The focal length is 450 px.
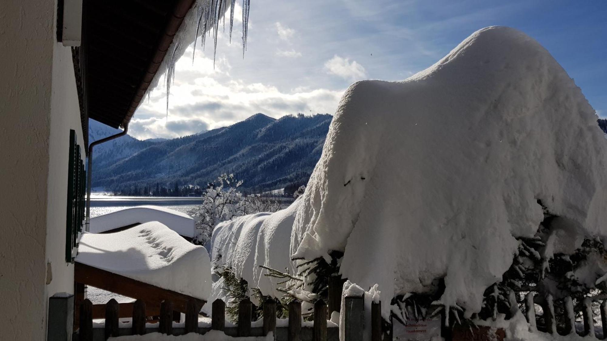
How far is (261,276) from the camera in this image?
21.9 feet

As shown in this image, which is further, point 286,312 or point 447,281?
point 286,312

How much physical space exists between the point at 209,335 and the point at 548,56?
11.2 feet

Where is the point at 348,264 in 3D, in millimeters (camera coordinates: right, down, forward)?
(327, 687, 3279)

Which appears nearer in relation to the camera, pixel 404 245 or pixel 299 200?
pixel 404 245

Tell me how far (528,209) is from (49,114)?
3.13 metres

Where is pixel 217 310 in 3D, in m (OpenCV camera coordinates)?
(-0.48, 0.77, 2.48)

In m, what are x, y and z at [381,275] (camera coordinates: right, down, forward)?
(0.54, 0.74, 3.15)

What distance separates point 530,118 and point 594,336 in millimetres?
1791

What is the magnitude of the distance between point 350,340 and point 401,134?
1.63 meters

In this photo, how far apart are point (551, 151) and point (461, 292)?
1.40 m

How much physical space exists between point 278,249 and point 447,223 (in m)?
3.67

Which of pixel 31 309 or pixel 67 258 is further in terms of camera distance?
pixel 67 258

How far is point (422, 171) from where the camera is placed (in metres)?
3.39

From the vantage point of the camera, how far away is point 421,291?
3.30 metres

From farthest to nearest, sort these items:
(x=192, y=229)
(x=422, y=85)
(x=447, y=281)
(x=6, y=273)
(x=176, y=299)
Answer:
(x=192, y=229)
(x=176, y=299)
(x=422, y=85)
(x=447, y=281)
(x=6, y=273)

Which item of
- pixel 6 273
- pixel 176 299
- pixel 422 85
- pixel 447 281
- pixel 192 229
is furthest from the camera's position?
pixel 192 229

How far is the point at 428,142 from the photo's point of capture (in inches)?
135

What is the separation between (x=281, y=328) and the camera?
2596mm

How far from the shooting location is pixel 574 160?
360cm

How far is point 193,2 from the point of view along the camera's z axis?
2162mm

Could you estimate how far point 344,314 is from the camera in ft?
8.46

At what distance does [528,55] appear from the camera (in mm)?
3684
